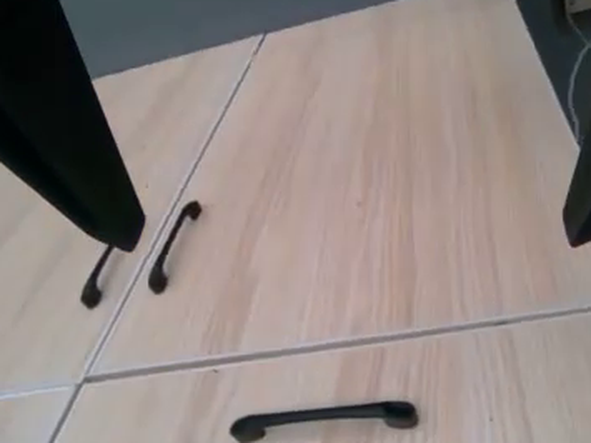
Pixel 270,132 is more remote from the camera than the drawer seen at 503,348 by 432 millimeters.
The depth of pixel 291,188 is 650 millimeters.
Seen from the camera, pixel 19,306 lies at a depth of 709 millimeters.
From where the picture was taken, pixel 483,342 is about 375 millimeters away.
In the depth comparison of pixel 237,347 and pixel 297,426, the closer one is pixel 297,426.
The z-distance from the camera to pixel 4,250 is 841 millimeters.
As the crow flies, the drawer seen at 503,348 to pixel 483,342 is 16 millimeters.
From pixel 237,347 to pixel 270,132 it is 392 millimeters.
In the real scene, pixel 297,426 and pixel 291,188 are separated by 317 millimeters, point to point.
